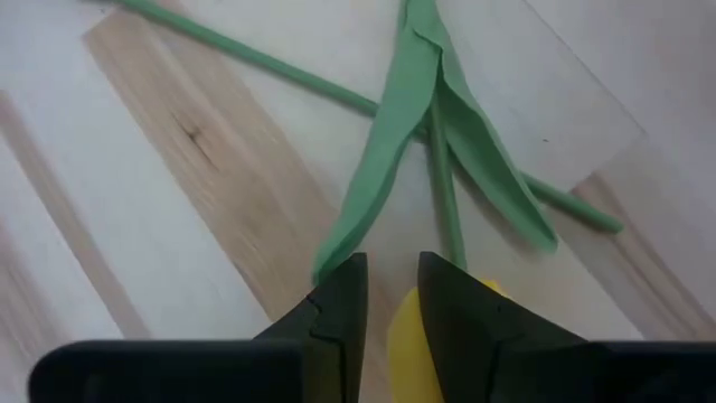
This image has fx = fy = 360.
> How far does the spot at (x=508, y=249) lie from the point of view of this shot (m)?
approx. 0.114 m
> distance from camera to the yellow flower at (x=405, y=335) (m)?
approx. 0.100 m
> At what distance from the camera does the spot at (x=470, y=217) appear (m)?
approx. 0.116 m
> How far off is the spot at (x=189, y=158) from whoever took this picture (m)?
approx. 0.125 m
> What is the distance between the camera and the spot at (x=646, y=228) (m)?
approx. 0.112 m
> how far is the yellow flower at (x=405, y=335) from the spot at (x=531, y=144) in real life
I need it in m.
approx. 0.072 m
